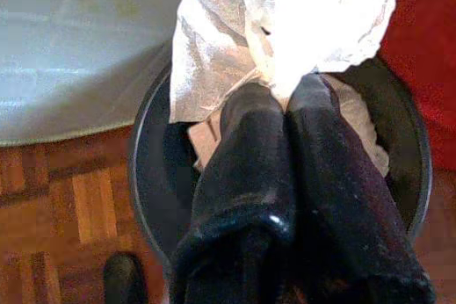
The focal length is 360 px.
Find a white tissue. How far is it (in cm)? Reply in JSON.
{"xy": [311, 10], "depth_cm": 9.0}
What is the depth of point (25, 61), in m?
0.361
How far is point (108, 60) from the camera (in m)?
0.401
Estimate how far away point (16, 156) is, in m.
0.705
